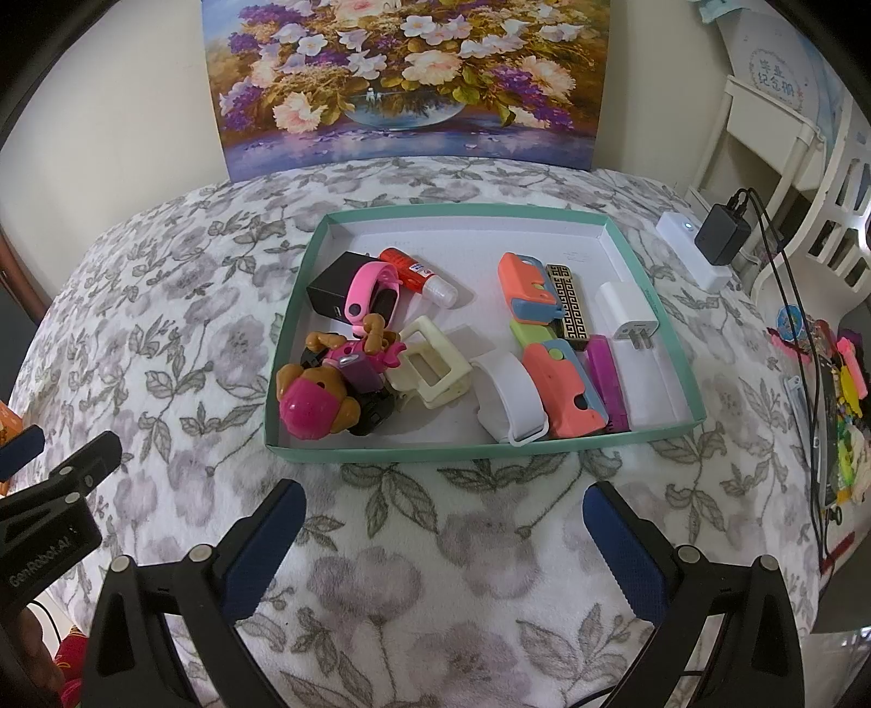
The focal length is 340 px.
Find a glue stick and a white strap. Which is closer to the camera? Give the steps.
Glue stick: at (419, 275), depth ≈ 24.6 cm
White strap: at (509, 403), depth ≈ 16.6 cm
Comparison: 16.6 < 24.6
Closer to the camera: white strap
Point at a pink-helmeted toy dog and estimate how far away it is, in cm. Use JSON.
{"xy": [319, 395], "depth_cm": 15.9}
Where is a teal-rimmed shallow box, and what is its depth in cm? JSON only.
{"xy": [479, 452], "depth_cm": 18.7}
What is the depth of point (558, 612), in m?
0.154
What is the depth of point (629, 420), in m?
0.211
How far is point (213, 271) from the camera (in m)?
0.296
